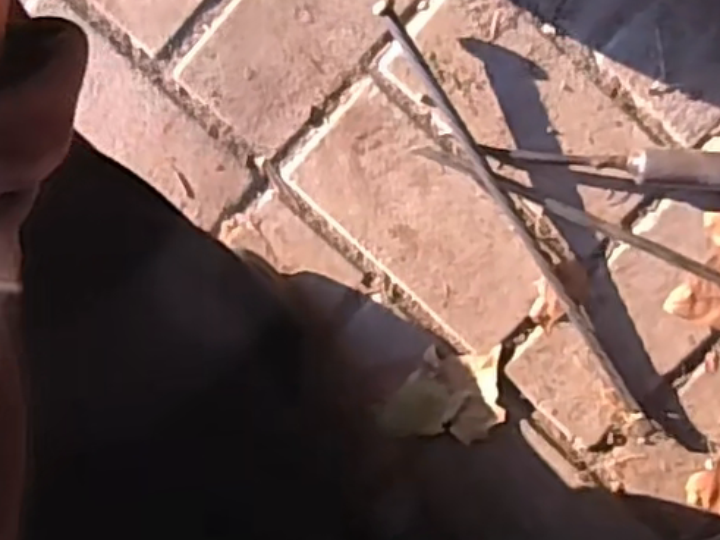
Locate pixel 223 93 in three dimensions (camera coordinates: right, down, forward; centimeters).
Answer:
(-9.1, -11.8, 58.9)

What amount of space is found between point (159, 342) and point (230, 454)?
4.7cm

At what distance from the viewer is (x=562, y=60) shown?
21.84 inches

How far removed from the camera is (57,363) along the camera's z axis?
0.977 ft

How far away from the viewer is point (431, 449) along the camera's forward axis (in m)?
0.612

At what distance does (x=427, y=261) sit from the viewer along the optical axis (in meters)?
0.594

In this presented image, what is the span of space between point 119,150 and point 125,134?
0.46 inches

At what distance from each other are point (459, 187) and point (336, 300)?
0.115 m

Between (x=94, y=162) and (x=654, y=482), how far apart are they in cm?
46.8

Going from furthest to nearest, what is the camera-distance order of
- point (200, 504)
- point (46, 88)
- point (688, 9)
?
point (688, 9) > point (200, 504) > point (46, 88)

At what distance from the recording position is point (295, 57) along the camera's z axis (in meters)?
0.578

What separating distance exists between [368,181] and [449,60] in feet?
0.315

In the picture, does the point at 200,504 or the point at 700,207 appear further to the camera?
the point at 700,207

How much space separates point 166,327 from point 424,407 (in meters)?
0.324

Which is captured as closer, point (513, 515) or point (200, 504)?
point (200, 504)

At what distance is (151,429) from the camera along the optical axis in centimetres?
30.9

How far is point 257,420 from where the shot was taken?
0.321 metres

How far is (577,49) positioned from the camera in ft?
1.813

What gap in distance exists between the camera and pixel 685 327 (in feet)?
1.902

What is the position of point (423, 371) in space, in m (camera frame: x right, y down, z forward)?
(0.044, 0.070, 0.602)

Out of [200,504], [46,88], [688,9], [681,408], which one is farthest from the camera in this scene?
[681,408]

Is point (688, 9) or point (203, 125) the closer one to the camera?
point (688, 9)

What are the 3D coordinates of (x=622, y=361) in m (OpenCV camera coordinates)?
(0.181, 0.063, 0.590)
